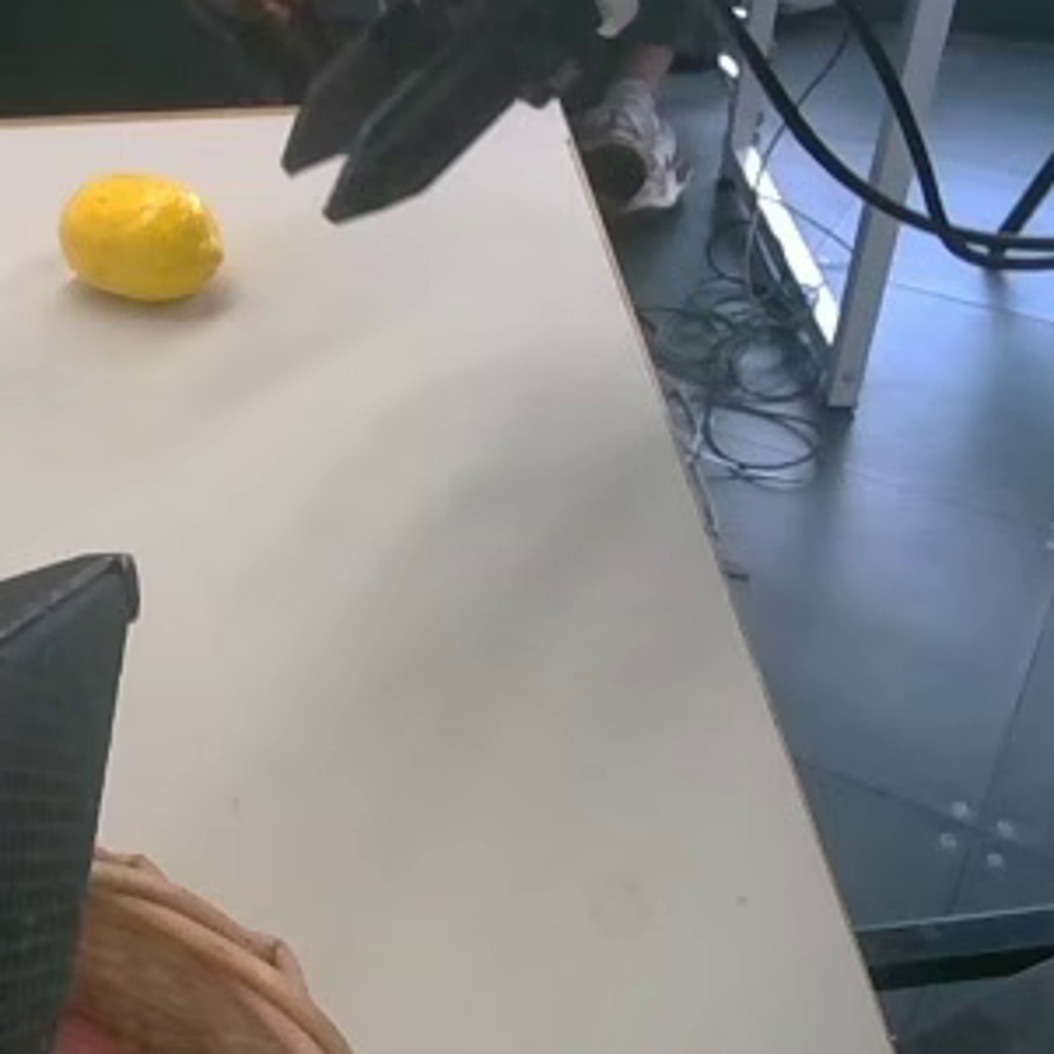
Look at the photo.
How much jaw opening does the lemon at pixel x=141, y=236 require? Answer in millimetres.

Best guess: 66 millimetres.

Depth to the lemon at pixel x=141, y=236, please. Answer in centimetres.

Close to 56.8 centimetres.

